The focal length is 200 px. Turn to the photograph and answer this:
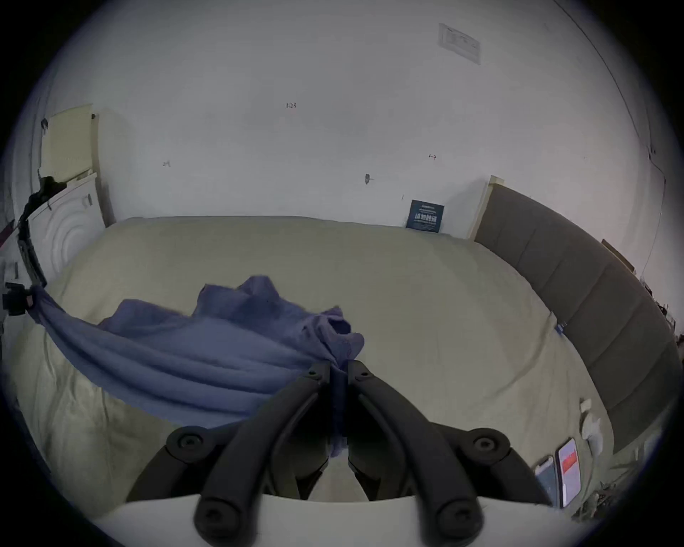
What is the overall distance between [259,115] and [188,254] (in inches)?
23.49

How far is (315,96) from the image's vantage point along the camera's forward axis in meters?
0.579

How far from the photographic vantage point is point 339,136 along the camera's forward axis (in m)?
0.683

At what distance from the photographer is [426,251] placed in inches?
26.51

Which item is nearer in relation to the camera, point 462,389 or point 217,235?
point 462,389

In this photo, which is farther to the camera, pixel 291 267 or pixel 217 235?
pixel 217 235

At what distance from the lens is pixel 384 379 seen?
0.280 m

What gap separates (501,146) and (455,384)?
109.0 cm

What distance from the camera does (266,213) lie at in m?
0.847

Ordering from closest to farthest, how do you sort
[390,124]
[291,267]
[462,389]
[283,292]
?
[462,389] < [283,292] < [291,267] < [390,124]

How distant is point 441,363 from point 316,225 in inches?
25.05

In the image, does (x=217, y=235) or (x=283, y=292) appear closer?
(x=283, y=292)

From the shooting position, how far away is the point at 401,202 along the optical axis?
33.55 inches

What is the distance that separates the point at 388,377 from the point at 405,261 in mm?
392

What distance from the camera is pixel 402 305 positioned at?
42.8cm

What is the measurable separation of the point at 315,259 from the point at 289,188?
43.0 cm

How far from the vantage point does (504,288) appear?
1.609 ft

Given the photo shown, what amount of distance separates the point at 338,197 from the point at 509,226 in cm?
73.2

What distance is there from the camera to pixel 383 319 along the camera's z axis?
0.388 meters

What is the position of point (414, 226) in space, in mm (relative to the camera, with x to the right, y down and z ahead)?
(347, -226, 915)

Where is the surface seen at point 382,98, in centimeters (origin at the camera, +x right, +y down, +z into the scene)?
(15.8, -68.8, 59.1)

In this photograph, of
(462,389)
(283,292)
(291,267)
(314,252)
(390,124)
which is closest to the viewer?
(462,389)

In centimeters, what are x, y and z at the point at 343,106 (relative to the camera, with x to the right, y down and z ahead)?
(0.4, -64.8, 60.8)
